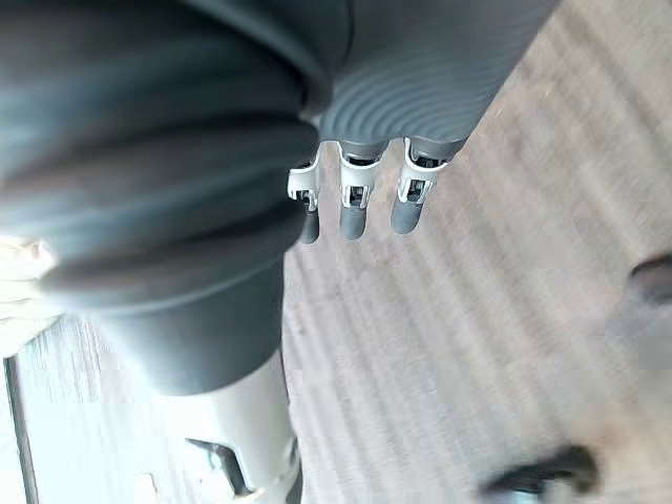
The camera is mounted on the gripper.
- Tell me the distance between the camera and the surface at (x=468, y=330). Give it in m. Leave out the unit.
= 0.590
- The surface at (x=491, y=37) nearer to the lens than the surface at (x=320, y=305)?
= yes
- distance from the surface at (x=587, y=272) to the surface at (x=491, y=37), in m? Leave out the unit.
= 0.572
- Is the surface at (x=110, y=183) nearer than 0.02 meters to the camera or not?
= no
